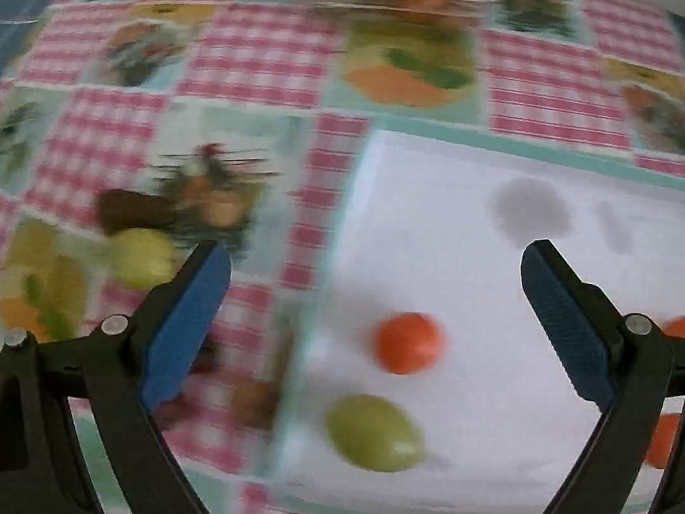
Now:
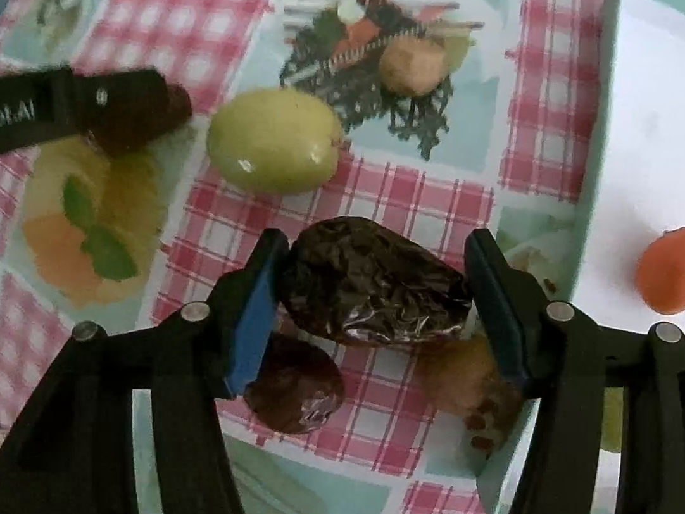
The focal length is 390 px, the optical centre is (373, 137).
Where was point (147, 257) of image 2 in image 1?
[77, 328]
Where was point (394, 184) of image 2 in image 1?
hidden
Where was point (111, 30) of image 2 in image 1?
[50, 170]
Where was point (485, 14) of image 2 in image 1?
[279, 165]
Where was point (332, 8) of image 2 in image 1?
[180, 167]
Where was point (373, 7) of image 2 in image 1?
[204, 165]
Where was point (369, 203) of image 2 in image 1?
hidden
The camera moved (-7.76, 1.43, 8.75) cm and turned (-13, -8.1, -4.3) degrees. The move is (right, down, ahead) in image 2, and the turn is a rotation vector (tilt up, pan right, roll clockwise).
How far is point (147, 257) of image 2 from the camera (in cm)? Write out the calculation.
Same point in image 1: (77, 328)
Lens distortion: too large to triangulate
Depth by eye ≈ 14.4 cm
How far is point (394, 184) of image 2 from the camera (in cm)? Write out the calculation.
Same point in image 1: hidden, so can't triangulate
Depth by eye ≈ 14.8 cm
